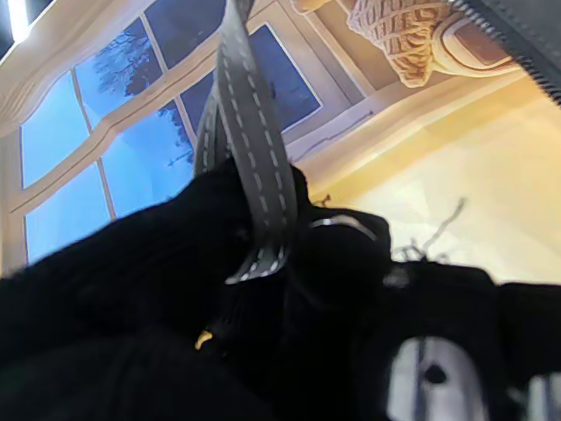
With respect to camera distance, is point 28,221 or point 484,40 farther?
point 28,221

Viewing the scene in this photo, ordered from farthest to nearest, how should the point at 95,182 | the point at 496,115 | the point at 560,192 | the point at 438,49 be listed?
the point at 95,182 > the point at 438,49 > the point at 496,115 > the point at 560,192

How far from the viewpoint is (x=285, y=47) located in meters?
0.731

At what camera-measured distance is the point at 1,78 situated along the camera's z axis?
113.0cm

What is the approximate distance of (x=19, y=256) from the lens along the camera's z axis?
2.792 ft

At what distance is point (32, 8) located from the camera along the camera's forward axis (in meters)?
4.106

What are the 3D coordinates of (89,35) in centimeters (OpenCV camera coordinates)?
(-43.8, -40.1, 100.4)

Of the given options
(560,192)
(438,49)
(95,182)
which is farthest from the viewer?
(95,182)

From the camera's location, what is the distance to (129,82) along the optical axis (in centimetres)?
88.1

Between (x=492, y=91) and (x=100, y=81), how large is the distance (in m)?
0.766

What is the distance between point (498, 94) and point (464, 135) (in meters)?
0.078

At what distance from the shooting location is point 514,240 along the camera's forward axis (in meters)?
0.495

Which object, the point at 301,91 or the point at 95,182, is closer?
the point at 301,91

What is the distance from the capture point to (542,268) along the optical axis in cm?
47.4

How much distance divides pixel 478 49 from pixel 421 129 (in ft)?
0.506

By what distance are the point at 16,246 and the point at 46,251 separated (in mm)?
94

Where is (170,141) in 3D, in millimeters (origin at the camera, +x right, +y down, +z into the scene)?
(-195, -122, 769)

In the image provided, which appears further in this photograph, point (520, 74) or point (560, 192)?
point (520, 74)

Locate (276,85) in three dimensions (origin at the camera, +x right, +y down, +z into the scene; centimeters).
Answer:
(-0.5, -20.8, 71.5)

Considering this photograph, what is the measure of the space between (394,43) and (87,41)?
72.0 centimetres

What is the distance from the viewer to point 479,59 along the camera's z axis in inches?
23.80

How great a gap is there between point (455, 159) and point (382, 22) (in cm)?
26.9

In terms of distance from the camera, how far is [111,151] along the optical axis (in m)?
0.833
